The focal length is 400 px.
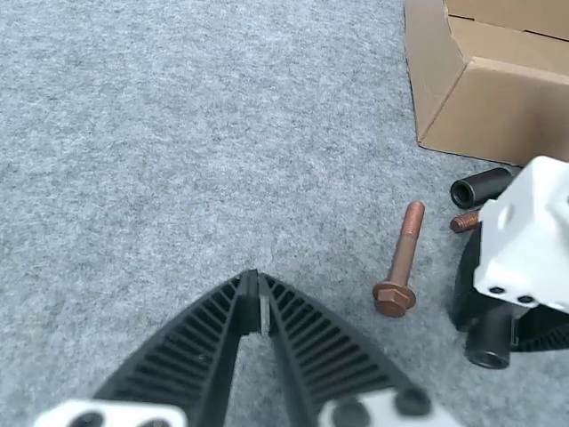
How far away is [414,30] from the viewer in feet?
1.039

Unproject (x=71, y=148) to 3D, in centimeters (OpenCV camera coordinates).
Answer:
(-12.0, -3.7, 22.9)

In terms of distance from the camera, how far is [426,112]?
0.265 metres

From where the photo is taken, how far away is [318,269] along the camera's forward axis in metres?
0.210

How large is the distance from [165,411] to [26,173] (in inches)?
7.59

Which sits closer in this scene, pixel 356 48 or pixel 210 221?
pixel 210 221

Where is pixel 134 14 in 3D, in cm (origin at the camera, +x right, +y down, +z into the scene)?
(-11.3, -15.2, 30.7)

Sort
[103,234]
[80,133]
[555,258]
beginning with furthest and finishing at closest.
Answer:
[80,133], [103,234], [555,258]

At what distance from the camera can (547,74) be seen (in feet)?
0.729

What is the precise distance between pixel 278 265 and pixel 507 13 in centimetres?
33.5

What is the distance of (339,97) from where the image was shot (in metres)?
0.290

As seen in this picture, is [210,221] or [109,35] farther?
[109,35]

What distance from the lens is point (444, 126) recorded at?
0.839 ft

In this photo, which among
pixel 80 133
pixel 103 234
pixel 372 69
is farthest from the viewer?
pixel 372 69

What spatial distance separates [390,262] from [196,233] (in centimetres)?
10.6

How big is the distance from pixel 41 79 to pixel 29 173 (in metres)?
0.077

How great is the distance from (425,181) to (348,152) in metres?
0.052

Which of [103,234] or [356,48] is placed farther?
[356,48]

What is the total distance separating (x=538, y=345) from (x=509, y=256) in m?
0.062

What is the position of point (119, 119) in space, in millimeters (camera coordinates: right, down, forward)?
(-100, -57, 246)

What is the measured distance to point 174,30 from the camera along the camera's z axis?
0.994 ft

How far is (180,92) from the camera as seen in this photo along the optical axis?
267mm

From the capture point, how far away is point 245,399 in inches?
6.72
